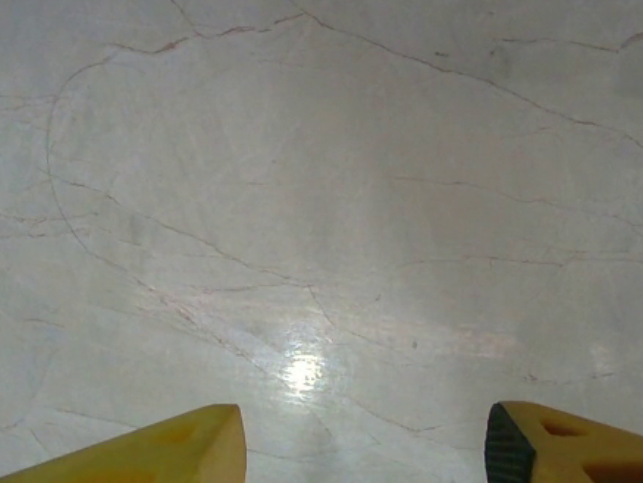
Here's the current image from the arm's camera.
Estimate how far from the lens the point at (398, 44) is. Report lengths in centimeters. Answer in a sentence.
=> From the lens, the point at (398, 44) is about 17 cm away.
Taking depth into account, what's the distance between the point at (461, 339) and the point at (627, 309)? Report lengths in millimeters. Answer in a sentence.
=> The segment joining the point at (461, 339) and the point at (627, 309) has a length of 51 mm.
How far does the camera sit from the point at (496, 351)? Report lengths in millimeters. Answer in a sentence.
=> The distance between the lens and the point at (496, 351) is 184 mm.
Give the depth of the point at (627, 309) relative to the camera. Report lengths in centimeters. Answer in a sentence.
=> Looking through the camera, the point at (627, 309) is about 17 cm away.
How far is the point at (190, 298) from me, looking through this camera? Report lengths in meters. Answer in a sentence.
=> The distance from the camera to the point at (190, 298) is 0.21 m.
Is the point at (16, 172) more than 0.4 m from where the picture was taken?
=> Nope.
